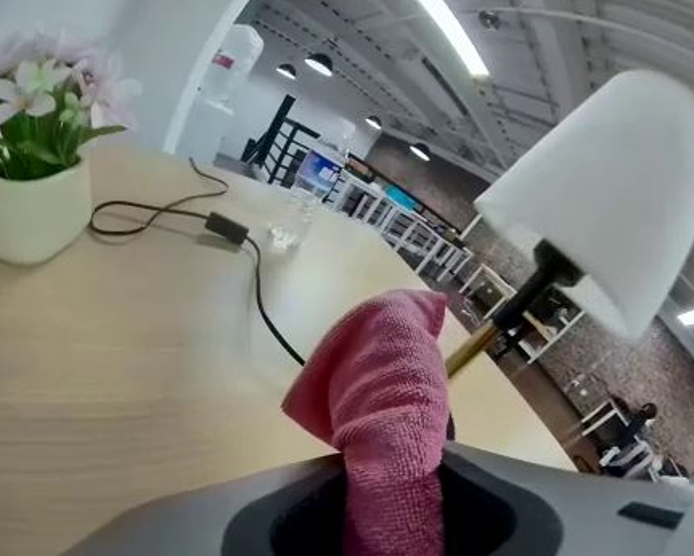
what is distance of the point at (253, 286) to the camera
30.7 centimeters

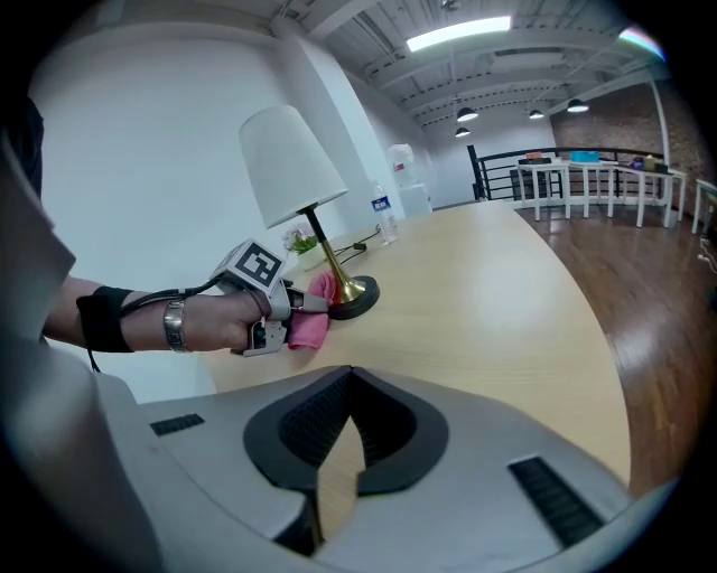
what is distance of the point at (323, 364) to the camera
24.9 centimeters

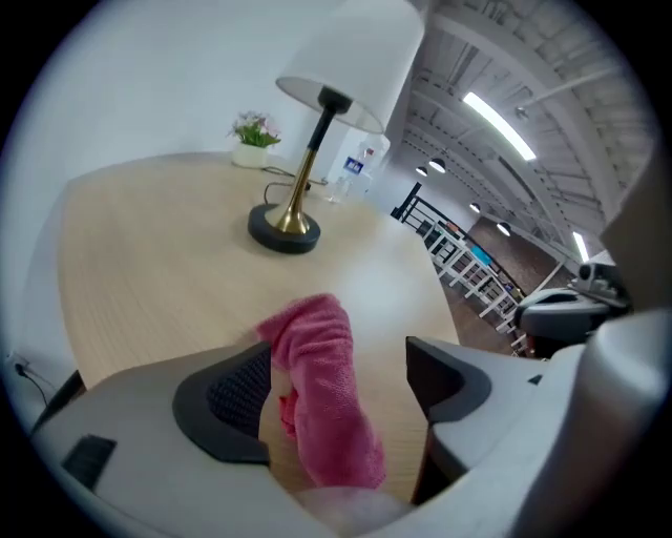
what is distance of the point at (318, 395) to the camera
10.0 centimeters

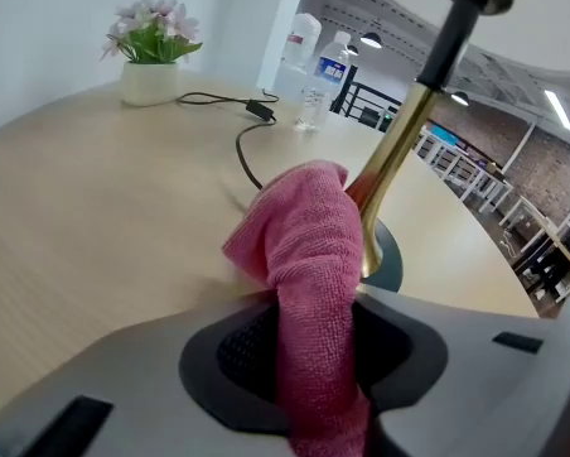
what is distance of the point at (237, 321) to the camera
7.9 centimeters

